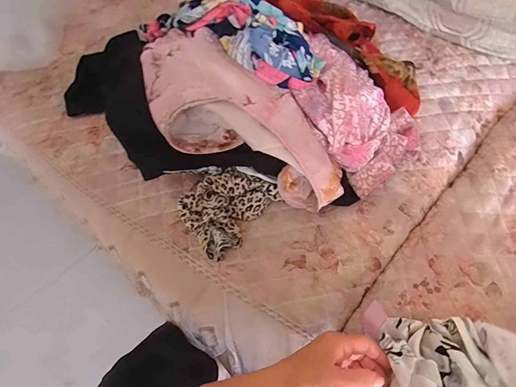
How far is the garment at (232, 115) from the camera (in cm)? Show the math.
Edge pixels: (146, 44), (339, 197)
Physical size: about 31.3 cm
Apparent size = sqrt((339 - 146)^2 + (197 - 44)^2) = 246 px
Focal length: about 320 px
Depth = focal length * physical size / apparent size = 320 * 31.3 / 246 = 40.7 cm
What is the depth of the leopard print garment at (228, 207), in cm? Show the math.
Edge pixels: (204, 251), (273, 183)
Physical size: about 13.9 cm
Apparent size = sqrt((273 - 204)^2 + (251 - 183)^2) = 97 px
Depth = focal length * physical size / apparent size = 320 * 13.9 / 97 = 45.9 cm
